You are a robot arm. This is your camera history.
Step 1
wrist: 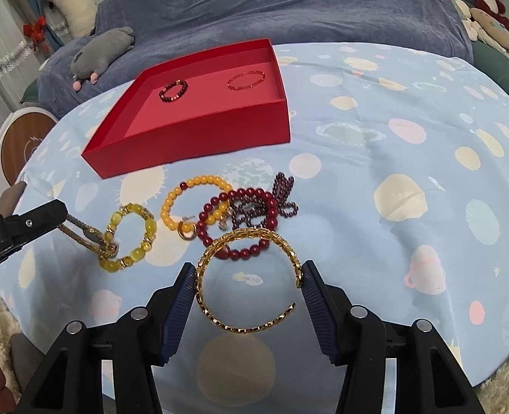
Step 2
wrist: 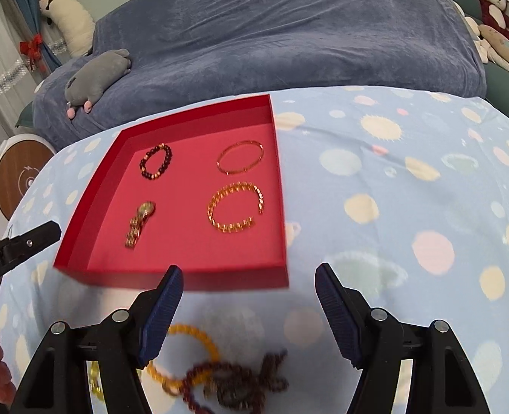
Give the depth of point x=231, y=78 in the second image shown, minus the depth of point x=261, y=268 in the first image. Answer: 58 cm
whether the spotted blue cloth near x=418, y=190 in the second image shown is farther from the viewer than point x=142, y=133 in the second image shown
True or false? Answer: False
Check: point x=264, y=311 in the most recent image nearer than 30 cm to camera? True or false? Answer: True
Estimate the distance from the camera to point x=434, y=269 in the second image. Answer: About 15 cm
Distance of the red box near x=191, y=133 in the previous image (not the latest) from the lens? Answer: About 21 cm
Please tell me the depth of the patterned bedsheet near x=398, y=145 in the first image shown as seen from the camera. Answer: About 20 cm
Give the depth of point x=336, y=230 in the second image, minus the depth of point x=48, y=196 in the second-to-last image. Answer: -7 cm
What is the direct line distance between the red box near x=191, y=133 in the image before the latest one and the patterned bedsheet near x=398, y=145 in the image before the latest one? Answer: About 21 cm
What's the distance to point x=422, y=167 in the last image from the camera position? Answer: About 22 cm
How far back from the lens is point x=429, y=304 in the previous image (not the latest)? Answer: About 11 cm
